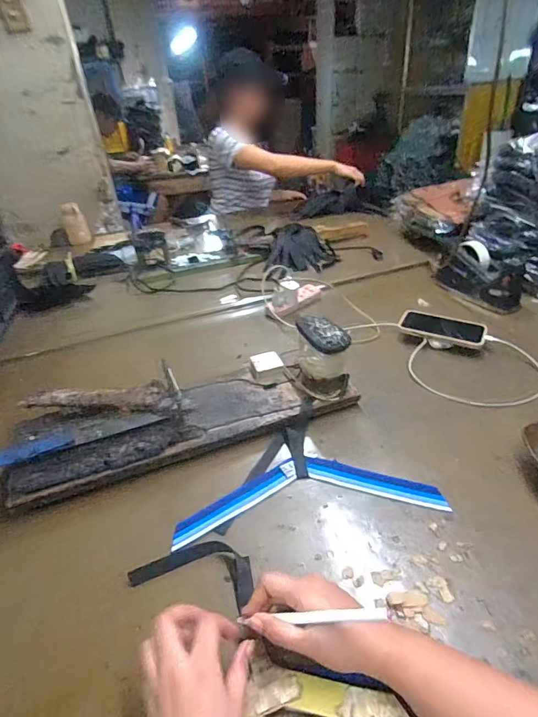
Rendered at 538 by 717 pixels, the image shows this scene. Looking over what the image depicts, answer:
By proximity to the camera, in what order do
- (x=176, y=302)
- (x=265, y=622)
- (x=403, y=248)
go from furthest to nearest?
(x=403, y=248) → (x=176, y=302) → (x=265, y=622)

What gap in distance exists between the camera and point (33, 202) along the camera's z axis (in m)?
1.568

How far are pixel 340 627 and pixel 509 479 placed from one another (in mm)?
318

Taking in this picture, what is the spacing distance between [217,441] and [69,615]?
0.846 feet

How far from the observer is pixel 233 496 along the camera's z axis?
533mm

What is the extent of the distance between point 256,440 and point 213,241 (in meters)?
1.085

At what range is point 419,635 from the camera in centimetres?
33.1

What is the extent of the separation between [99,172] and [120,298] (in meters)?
0.832

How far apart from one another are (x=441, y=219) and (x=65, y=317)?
1015mm

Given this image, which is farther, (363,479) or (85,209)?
(85,209)

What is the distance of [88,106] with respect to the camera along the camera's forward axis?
1497 mm

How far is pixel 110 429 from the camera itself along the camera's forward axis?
1.854 feet

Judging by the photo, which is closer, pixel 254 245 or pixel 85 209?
pixel 254 245

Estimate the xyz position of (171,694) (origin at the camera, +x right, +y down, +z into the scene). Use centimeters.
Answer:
(-7.3, 25.3, 30.2)

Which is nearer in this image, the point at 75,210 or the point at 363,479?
the point at 363,479

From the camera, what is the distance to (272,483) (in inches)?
21.25

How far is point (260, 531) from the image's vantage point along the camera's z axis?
0.490m

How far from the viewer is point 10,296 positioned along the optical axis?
0.995m

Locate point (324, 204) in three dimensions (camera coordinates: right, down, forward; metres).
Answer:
(0.232, -0.642, 1.671)

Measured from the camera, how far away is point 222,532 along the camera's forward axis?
0.492m

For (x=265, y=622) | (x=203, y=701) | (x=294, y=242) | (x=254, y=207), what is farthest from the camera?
(x=254, y=207)

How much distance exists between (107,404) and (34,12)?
59.55 inches

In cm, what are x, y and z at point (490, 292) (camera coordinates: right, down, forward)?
(49.2, -14.6, 89.0)
